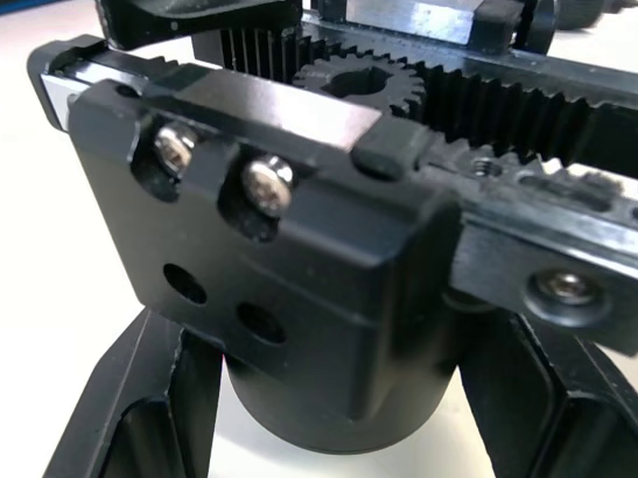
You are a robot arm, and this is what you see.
Looking at this photo, would you say the point at 528,37 is nearer to the camera than the point at 20,267?
Yes.
Looking at this photo, would you say the point at 92,386 is nearer to the camera than the point at 41,341?
Yes.
Looking at this photo, would you say the point at 497,436 is nearer to the camera than the point at 76,452?
No.
Say the depth of the point at 97,385.
59 millimeters.
